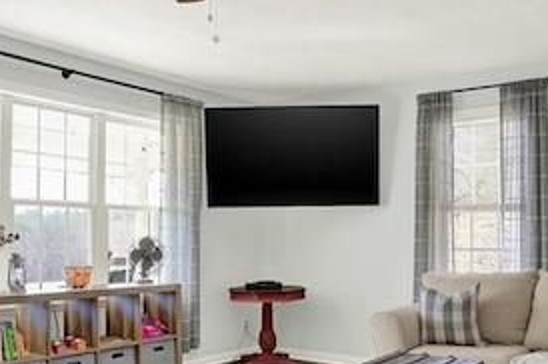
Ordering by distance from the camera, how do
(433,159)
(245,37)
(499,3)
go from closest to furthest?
(499,3), (245,37), (433,159)

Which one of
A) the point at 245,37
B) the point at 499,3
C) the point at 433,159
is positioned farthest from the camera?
the point at 433,159

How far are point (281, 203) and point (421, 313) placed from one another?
1634 mm

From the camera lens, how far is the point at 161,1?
11.7ft

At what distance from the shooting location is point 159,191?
17.0 feet

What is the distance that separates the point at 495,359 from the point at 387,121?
2.47 m

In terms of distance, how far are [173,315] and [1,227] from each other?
4.53 feet

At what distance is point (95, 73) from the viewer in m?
4.81

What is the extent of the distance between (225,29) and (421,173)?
197 centimetres

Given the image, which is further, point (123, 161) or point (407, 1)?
point (123, 161)

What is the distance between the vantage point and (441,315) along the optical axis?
393cm

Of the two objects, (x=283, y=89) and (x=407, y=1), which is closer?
(x=407, y=1)

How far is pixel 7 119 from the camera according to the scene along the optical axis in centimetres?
432

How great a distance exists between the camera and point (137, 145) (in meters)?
5.15

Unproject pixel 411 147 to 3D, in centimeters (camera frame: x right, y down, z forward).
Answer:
(117, -28, 519)

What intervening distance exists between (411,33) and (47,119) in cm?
260

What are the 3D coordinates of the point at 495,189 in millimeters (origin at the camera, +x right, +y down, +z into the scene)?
(1749, 61, 4757)

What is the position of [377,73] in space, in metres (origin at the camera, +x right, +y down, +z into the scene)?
(0.85, -0.86, 5.03)

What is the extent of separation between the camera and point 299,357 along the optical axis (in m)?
5.63

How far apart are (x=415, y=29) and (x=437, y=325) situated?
190 centimetres

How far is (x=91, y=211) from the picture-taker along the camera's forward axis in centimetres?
475

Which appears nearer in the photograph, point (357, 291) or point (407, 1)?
point (407, 1)

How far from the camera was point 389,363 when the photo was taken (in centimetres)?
288
